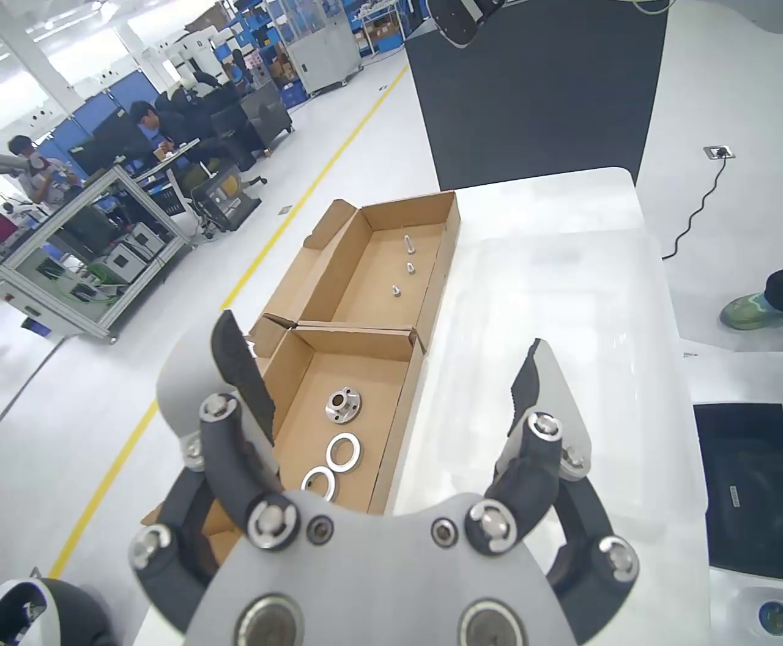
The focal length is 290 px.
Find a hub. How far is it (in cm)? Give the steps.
Pixel: (344, 405)
Opposite edges: (335, 422), (351, 389)
Apparent span = √((351 - 335)² + (422 - 389)²) = 37 px
True span ≈ 5.3 cm
Depth = focal length · true span / apparent span = 290 · 5.3 / 37 = 41.5 cm
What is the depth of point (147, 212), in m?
2.713
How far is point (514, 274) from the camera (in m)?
0.466
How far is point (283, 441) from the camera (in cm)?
44.3
